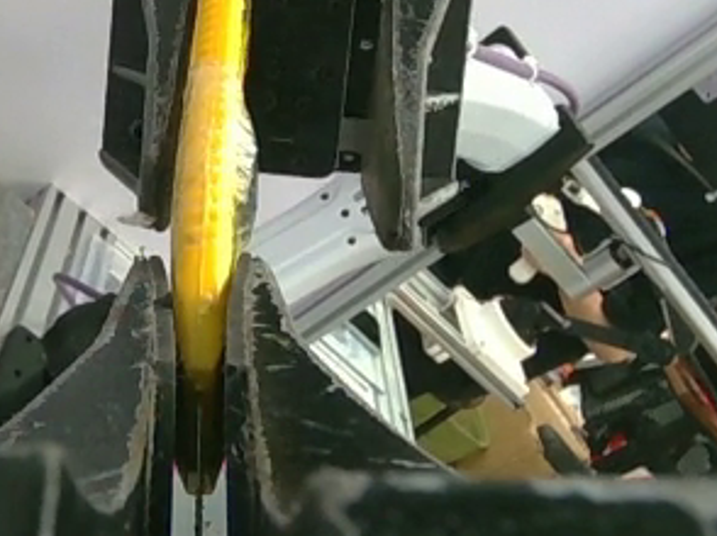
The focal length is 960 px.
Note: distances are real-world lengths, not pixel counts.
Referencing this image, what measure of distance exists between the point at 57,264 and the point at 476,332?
86.6 cm

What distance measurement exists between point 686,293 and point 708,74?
239 mm

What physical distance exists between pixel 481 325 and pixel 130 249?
789 millimetres

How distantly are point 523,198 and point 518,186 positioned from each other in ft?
0.035

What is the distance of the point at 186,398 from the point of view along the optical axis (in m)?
0.121

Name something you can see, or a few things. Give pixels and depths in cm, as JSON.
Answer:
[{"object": "yellow cutter", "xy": [206, 113], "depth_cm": 15.8}]

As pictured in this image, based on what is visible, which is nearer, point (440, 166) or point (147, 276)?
point (147, 276)

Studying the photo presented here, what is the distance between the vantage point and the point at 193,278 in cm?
13.2

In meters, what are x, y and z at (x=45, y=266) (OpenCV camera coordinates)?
(-0.280, 0.000, 0.835)

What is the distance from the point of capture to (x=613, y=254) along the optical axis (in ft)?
3.761

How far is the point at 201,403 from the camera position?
120mm

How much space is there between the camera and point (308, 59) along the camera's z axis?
24.2 centimetres

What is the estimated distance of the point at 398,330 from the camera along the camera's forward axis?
150.9 centimetres

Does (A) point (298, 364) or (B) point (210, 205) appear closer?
(A) point (298, 364)

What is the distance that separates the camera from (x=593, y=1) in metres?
0.877

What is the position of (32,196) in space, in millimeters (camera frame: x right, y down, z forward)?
(-315, -68, 894)

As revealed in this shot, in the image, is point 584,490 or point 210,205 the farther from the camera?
point 210,205

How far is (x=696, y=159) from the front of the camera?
3.458 feet
